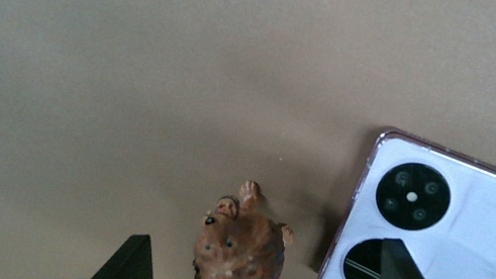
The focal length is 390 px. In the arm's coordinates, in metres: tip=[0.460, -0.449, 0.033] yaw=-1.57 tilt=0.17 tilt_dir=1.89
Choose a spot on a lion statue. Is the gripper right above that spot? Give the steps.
Lion statue: pixel (237, 256)
Spot straight below the gripper: (267, 262)
Error right in the picture ≈ -0.002 m
Error up in the picture ≈ 0.020 m
Picture right, in the arm's axes = (cos(yaw), sin(yaw)) = (cos(-1.57), sin(-1.57)) = (0.001, -1.000)
Picture up, in the arm's axes = (-sin(yaw), cos(yaw)) = (1.000, 0.001)
Move = error right · picture right + error up · picture up = -0.002 · (0.001, -1.000) + 0.020 · (1.000, 0.001) = (0.020, 0.002) m
Target = tip + move = (0.460, -0.449) + (0.020, 0.002) = (0.480, -0.447) m
Distance to move = √(0.020² + 0.002²) = 0.02010 m
Lined up (within 0.02 m)? 0.02010 ≥ 0.02, so no
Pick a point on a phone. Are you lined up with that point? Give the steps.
Phone: pixel (429, 221)
Spot straight below the gripper: (267, 262)
Error right in the picture ≈ 0.069 m
Error up in the picture ≈ 0.014 m
Picture right, in the arm's axes = (cos(yaw), sin(yaw)) = (cos(-1.57), sin(-1.57)) = (0.001, -1.000)
Picture up, in the arm's axes = (-sin(yaw), cos(yaw)) = (1.000, 0.001)
Move = error right · picture right + error up · picture up = 0.069 · (0.001, -1.000) + 0.014 · (1.000, 0.001) = (0.014, -0.069) m
Target = tip + move = (0.460, -0.449) + (0.014, -0.069) = (0.474, -0.518) m
Distance to move = √(0.014² + (-0.069)²) = 0.070 m
Lined up (within 0.02 m)? 0.070 ≥ 0.02, so no
